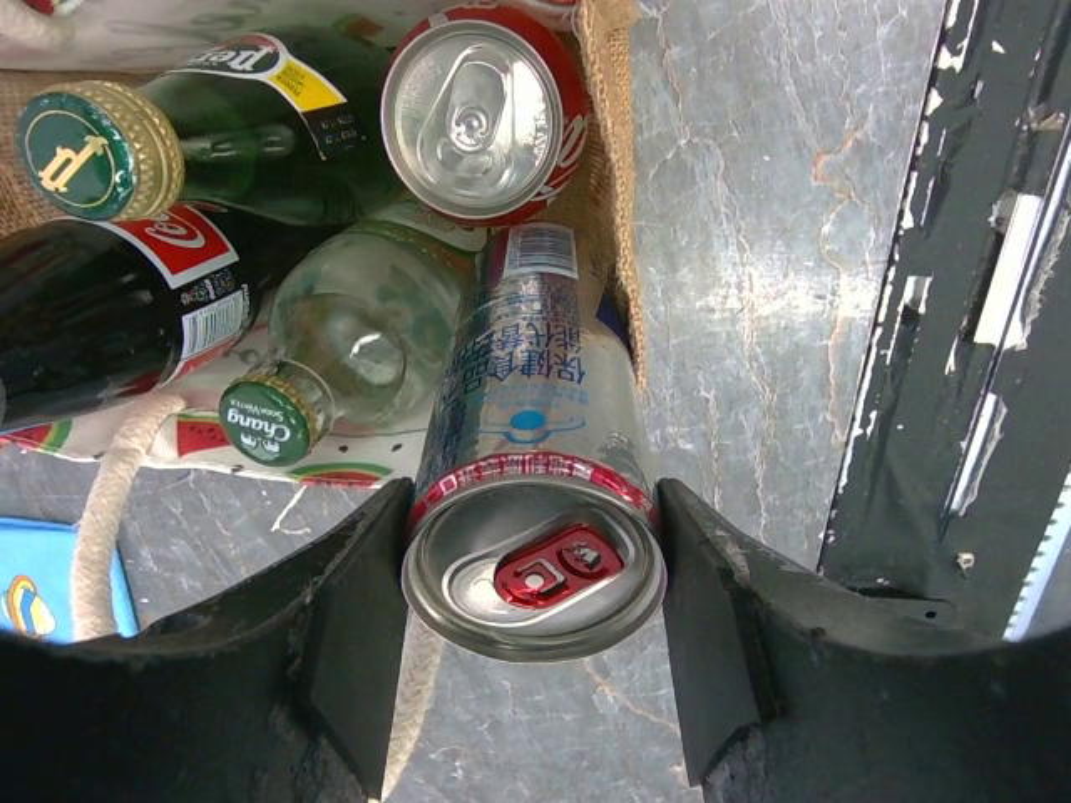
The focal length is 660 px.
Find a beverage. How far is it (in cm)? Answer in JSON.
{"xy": [486, 99], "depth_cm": 18.3}
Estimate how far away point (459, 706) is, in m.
0.46
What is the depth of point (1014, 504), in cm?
34.9
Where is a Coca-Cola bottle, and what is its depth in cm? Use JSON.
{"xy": [112, 308], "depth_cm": 17.1}
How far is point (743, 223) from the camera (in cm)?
30.4
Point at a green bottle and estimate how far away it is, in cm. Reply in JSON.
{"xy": [261, 126], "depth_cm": 17.2}
